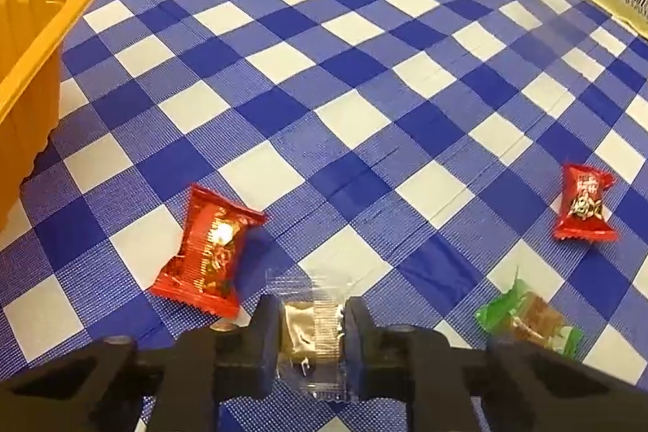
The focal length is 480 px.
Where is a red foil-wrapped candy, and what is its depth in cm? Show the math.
Position in the image: (208, 252)
Opposite edges: (191, 305), (233, 202)
Size in pixels = √((233 − 191)² + (305 − 202)²) = 111 px
Physical size ≈ 4.2 cm
Distance = focal length × physical size / size in pixels = 480 × 4.2 / 111 = 18.2 cm
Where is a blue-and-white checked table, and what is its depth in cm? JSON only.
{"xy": [392, 90], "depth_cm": 24.5}
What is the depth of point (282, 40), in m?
0.266
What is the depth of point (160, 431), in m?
0.063
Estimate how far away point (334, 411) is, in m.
0.154
